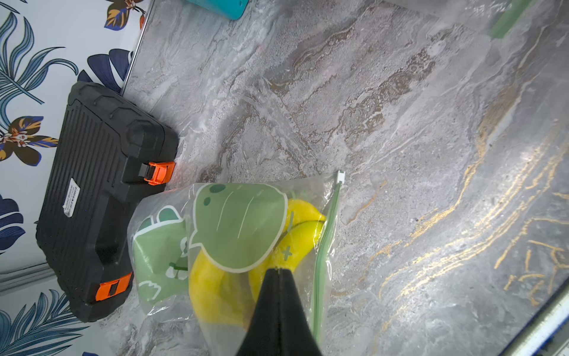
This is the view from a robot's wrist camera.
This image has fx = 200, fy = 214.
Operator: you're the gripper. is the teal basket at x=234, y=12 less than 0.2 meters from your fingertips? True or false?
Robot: false
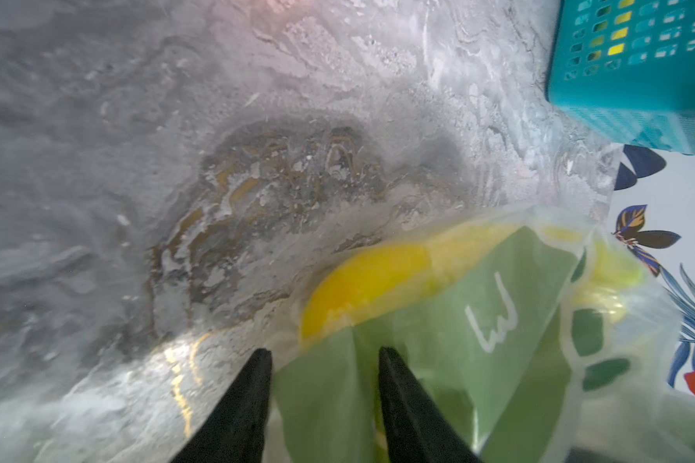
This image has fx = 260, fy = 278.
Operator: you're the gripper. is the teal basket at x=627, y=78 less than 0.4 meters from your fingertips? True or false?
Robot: true
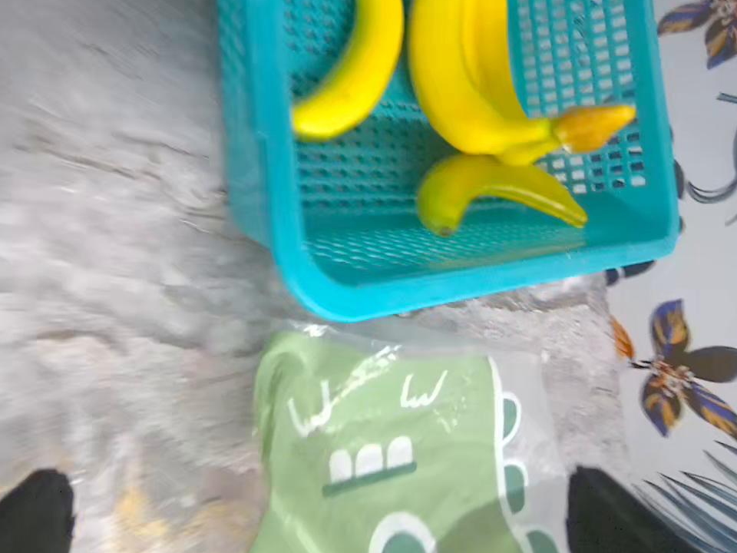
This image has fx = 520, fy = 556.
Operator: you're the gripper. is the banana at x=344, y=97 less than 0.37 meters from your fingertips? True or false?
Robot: true
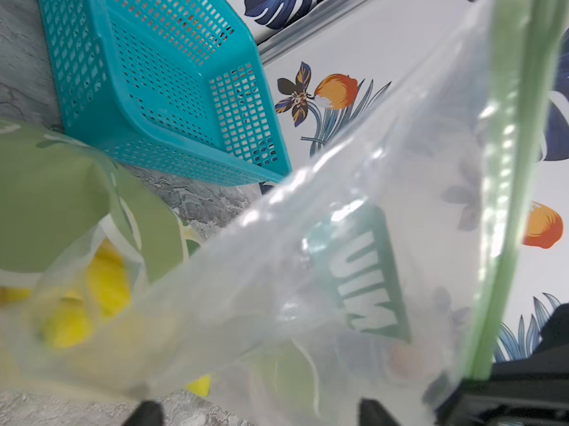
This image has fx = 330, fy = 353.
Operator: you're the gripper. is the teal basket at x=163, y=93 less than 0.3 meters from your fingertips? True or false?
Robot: false
